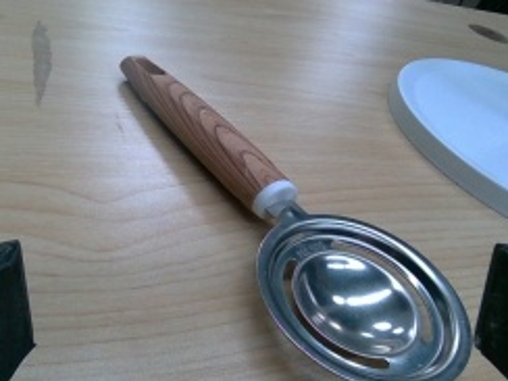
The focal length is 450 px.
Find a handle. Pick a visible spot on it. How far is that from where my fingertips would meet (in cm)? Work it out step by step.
Where the fingertips would meet: at (246, 258), depth: about 11.2 cm
Handle: at (238, 163), depth: about 17.6 cm
Forward = object depth - fingertip depth = 17.6 - 11.2 = 6.4 cm
Right of the fingertips: about 0.3 cm
Down from the fingertips: about -3.6 cm
Distance = sqrt(forward^2 + right^2 + down^2) = sqrt(6.4^2 + 0.3^2 + (-3.6)^2) = 7.3 cm
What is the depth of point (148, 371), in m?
0.127
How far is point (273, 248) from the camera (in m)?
0.154
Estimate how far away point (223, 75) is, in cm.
26.6
